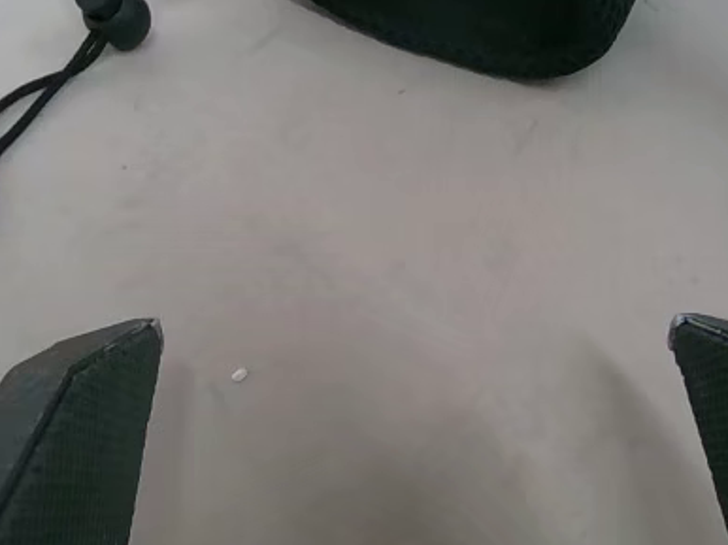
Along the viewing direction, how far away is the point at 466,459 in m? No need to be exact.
0.11

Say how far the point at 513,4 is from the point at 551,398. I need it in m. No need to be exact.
0.10

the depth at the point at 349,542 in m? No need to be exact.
0.10

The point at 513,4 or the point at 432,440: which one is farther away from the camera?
point at 513,4

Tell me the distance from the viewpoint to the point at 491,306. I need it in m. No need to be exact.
0.13

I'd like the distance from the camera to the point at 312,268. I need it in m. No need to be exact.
0.13

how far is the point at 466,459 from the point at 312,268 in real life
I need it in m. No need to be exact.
0.04

